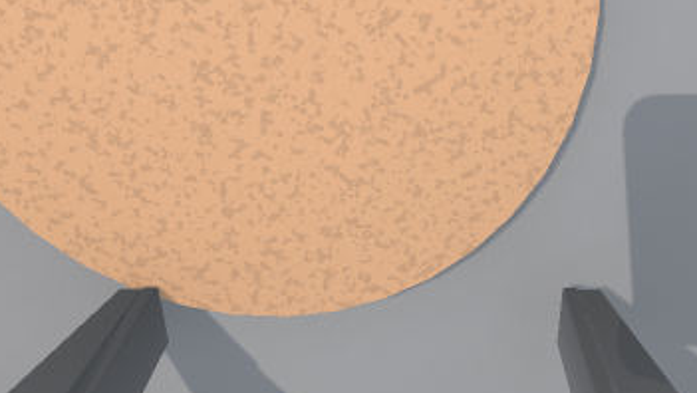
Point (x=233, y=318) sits 4.8 inches from the camera.
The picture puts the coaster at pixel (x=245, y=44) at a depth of 3.8 inches.
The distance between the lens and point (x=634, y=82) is 3.8 inches.
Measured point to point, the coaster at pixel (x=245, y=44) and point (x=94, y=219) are 1.5 inches apart.
